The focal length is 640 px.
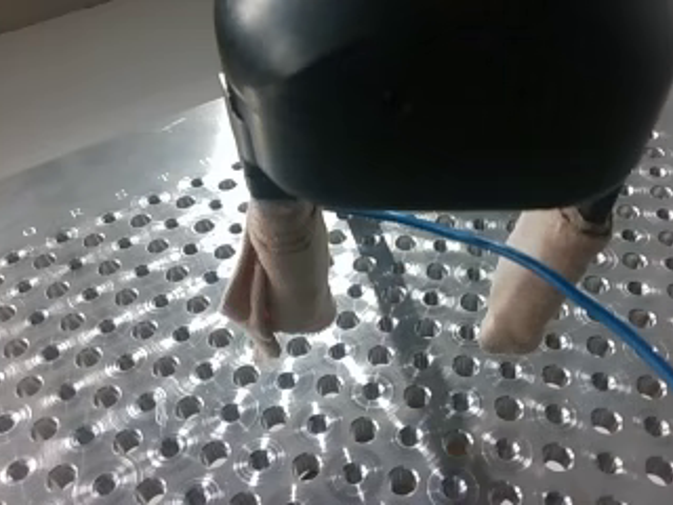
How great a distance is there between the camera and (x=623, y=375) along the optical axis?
194mm

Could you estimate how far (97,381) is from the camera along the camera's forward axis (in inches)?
8.50

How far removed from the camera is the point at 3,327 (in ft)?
0.78

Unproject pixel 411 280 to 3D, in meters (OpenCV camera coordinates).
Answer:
(0.028, 0.010, 0.234)

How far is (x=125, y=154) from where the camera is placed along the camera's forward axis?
1.031 feet

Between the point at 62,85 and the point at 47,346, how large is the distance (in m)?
1.84

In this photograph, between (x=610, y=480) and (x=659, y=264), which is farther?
(x=659, y=264)

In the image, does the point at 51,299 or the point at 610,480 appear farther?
the point at 51,299

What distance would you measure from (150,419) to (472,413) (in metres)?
0.10

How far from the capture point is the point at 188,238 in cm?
26.4

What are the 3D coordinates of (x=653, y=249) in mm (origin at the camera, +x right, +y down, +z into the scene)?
(118, -1, 232)

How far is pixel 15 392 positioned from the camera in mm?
216

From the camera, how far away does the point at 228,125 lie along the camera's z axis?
32.6cm

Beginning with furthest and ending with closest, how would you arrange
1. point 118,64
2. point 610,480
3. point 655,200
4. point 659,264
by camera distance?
point 118,64
point 655,200
point 659,264
point 610,480

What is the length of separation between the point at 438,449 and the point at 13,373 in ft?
0.47

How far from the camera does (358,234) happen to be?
0.839ft

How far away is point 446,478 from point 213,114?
22.7 centimetres

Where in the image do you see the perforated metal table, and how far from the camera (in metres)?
(137, 419), 0.203 metres
